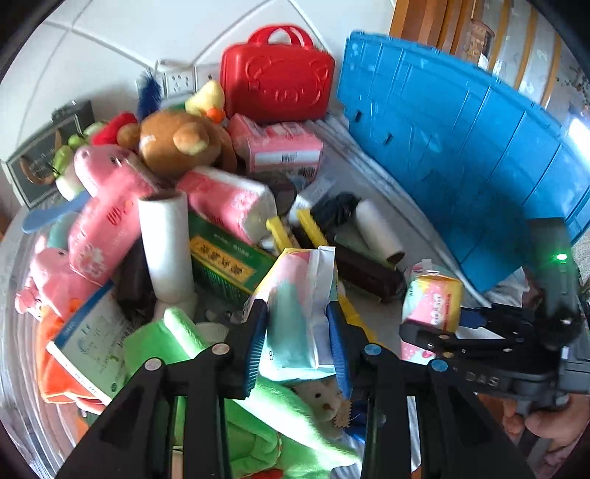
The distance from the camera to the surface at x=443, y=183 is 28.6cm.
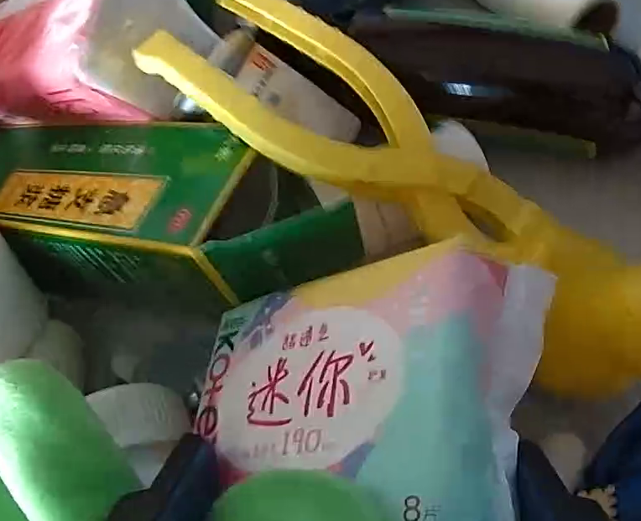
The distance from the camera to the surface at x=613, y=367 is 11.9cm.
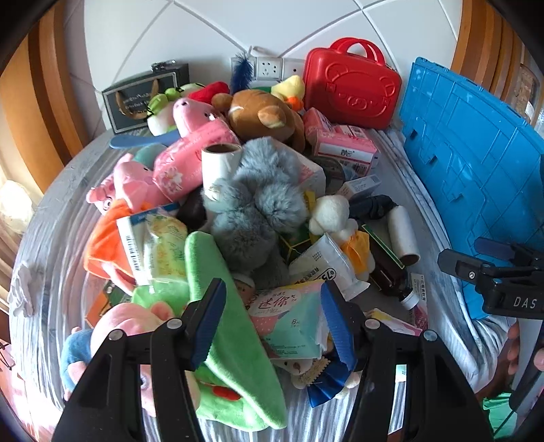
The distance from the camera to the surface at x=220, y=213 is 19.1cm.
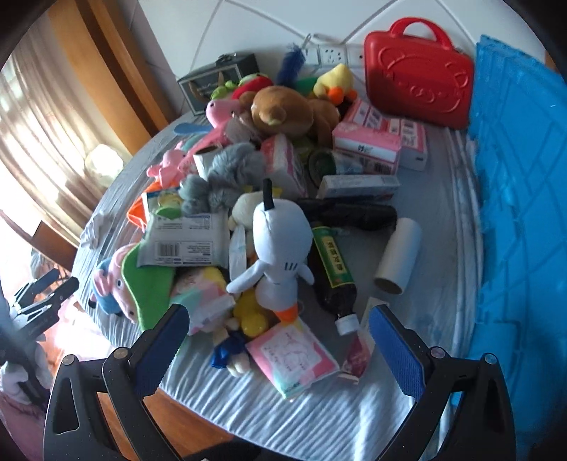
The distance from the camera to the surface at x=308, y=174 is 36.2cm.
